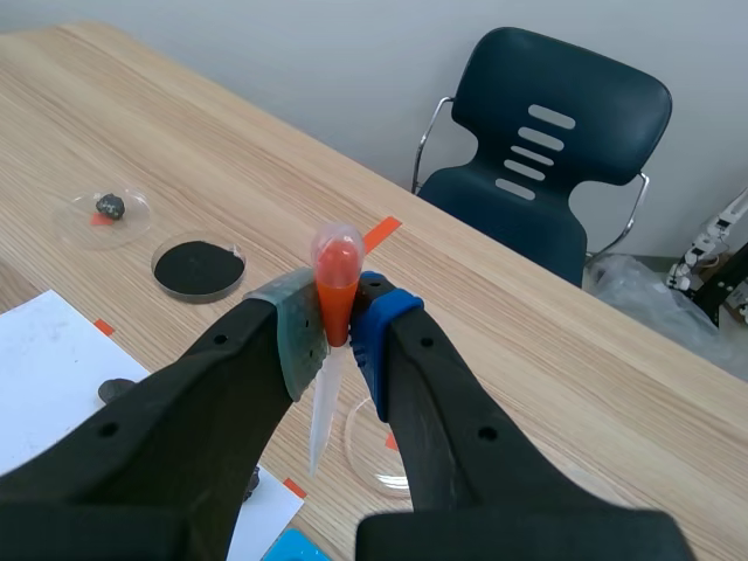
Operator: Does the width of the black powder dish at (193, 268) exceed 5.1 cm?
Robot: Yes
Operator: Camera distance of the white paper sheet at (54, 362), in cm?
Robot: 36.4 cm
